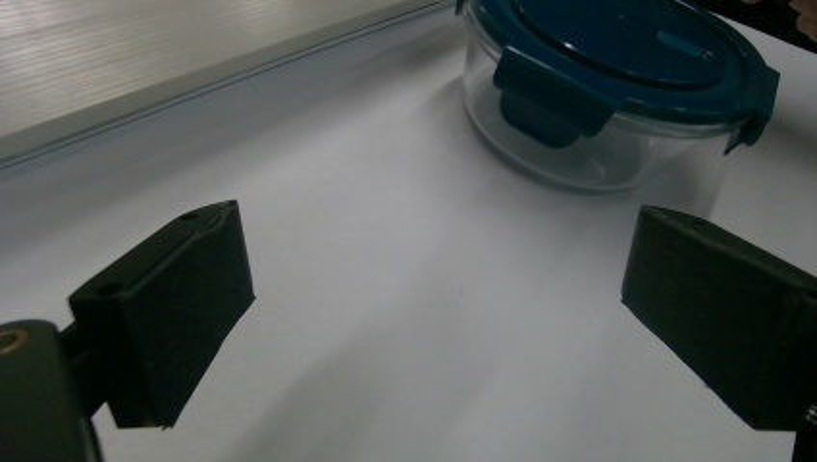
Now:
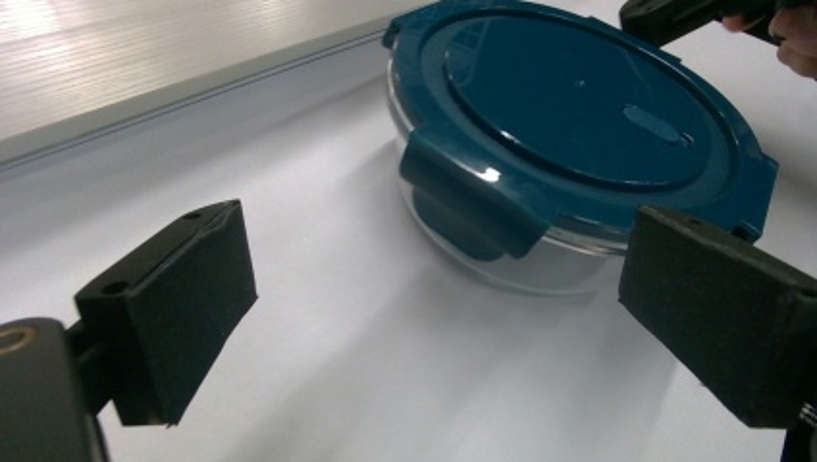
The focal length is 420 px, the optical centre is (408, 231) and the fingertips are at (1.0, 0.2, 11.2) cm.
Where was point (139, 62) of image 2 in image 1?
[109, 65]
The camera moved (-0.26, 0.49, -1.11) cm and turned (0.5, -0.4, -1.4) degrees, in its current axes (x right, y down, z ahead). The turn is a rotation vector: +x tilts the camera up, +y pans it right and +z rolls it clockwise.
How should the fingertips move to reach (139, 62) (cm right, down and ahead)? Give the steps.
Same point in image 1: (109, 65)
Lens distortion: small
Corrected for the turn = (109, 65) rotated by (-0.5, 0.4, 1.4) degrees = (118, 63)
Disparity in x = 118 − 139 = -21 px
Pixels from centre = 118 − 408 = -290 px
Depth = (focal length × move right − pixels from centre × move ahead) / disparity = (420 × (-0.26) − (-290) × (-1.11)) / (-21) = (-109.2 − 321.9) / (-21) = -431.1 / (-21) = 20.5 cm
Right of the camera ≈ -13.3 cm
Down from the camera ≈ -8.4 cm
From the fingertips = (right, down, depth) − fingertips = (-13.3, -8.4, 20.5) − (1.0, 0.2, 11.2) = (-14.3, -8.6, 9.3) cm
Is that point where the fingertips would close? no
